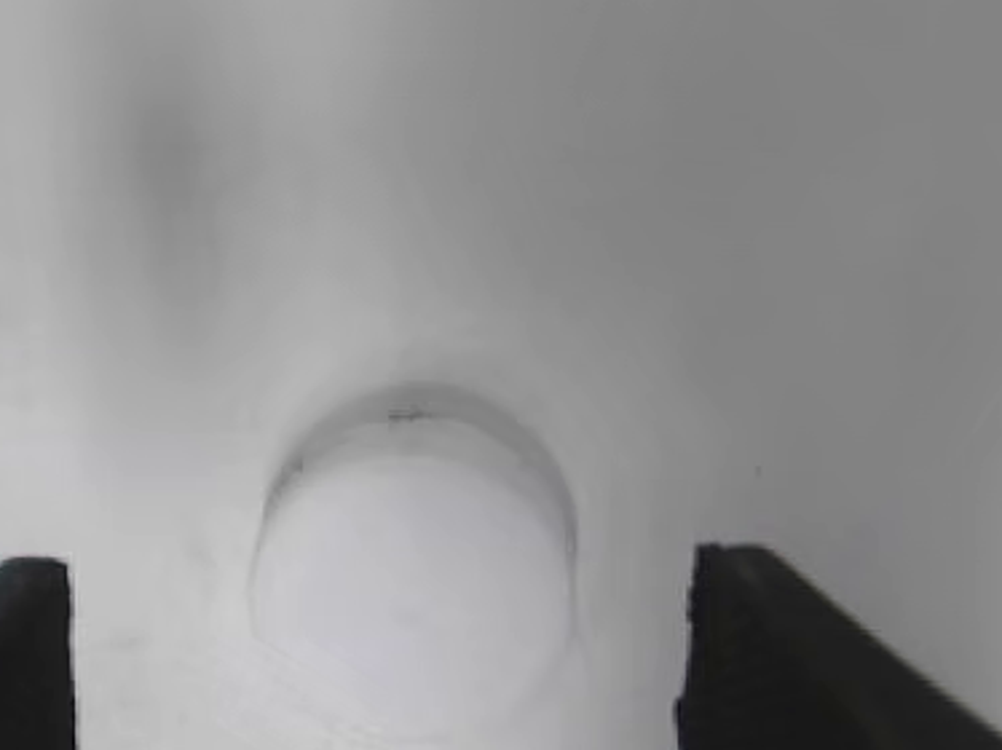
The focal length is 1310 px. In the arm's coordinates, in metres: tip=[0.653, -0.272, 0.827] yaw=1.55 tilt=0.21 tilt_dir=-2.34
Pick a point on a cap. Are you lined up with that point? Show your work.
Cap: at (413, 558)
Spot straight below the gripper: (420, 511)
Error right in the picture ~ -0.001 m
Error up in the picture ~ -0.006 m
Picture right, in the arm's axes = (cos(yaw), sin(yaw)) = (cos(1.55), sin(1.55)) = (0.021, 1.000)
Picture up, in the arm's axes = (-sin(yaw), cos(yaw)) = (-1.000, 0.021)
Move = error right * picture right + error up * picture up = -0.001 * (0.021, 1.000) + (-0.006) * (-1.000, 0.021) = (0.006, -0.001) m
Target = tip + move = (0.653, -0.272) + (0.006, -0.001) = (0.659, -0.273) m
Length of the move = sqrt(0.006**2 + (-0.001)**2) = 0.006 m
Lined up (within 0.02 m)? 0.006 < 0.02, so yes
